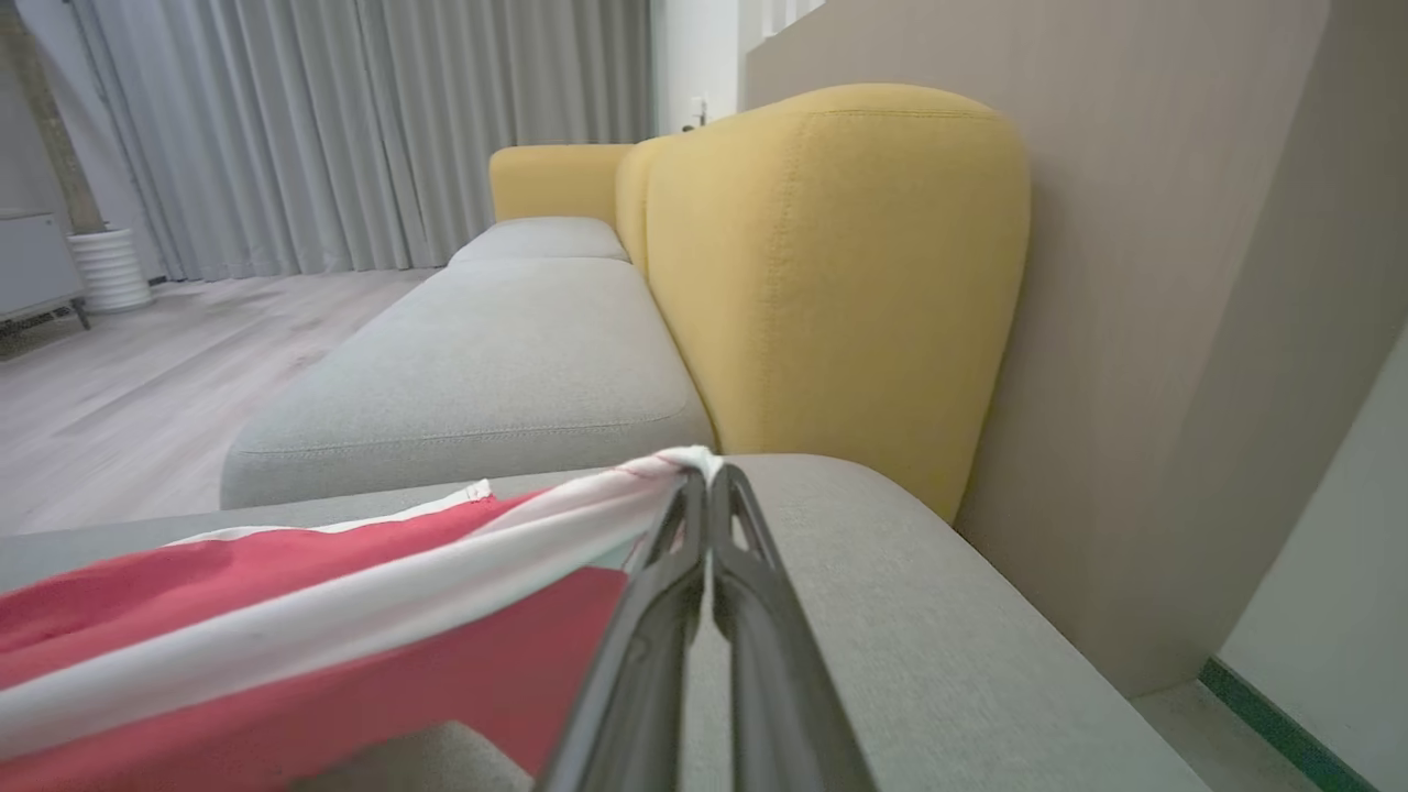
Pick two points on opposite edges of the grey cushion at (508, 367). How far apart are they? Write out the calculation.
True span ≈ 52.0 cm
Edge pixels: (280, 394), (674, 348)
Span in pixels = √((674 − 280)² + (394 − 348)²) = 397 px
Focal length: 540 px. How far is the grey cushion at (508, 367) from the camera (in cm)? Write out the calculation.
Distance = focal length × true span ÷ span in pixels = 540 × 52.0 ÷ 397 = 70.7 cm
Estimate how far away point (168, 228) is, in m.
2.987
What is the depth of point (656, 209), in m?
1.274
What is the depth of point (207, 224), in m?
3.031
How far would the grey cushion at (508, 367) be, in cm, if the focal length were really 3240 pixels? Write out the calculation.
Distance = focal length × true span ÷ span in pixels = 3240 × 52.0 ÷ 397 = 424.4 cm
